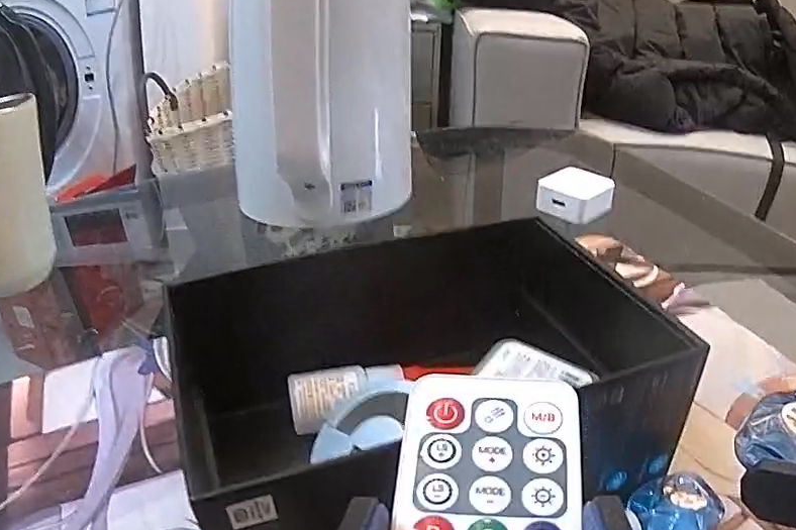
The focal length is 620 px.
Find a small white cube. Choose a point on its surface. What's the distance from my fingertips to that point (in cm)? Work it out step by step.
Where the fingertips would meet: at (487, 515), depth: about 13.1 cm
Small white cube: at (578, 195), depth: about 46.4 cm
Forward = object depth - fingertip depth = 46.4 - 13.1 = 33.3 cm
Right of the fingertips: about 6.9 cm
Down from the fingertips: about -15.7 cm
Distance = sqrt(forward^2 + right^2 + down^2) = sqrt(33.3^2 + 6.9^2 + (-15.7)^2) = 37.5 cm
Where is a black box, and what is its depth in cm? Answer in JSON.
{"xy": [431, 300], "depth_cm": 28.6}
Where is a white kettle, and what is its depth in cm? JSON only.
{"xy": [319, 22], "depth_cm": 31.4}
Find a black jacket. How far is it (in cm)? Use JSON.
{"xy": [729, 63], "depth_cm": 113.3}
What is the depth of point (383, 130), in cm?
43.4
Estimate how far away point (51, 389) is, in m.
0.269
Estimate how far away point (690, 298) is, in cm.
38.8
